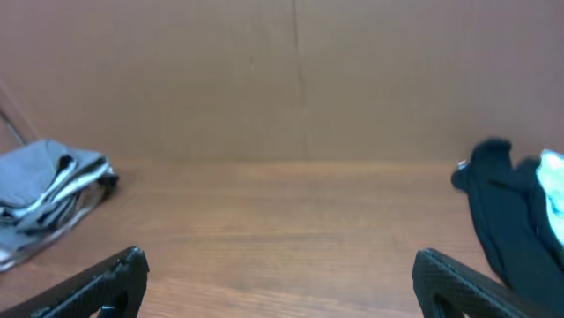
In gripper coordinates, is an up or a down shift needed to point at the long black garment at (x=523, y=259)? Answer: down
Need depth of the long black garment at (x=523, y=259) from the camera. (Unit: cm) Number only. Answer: 34.6
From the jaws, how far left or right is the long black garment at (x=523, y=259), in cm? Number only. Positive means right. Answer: 29.8
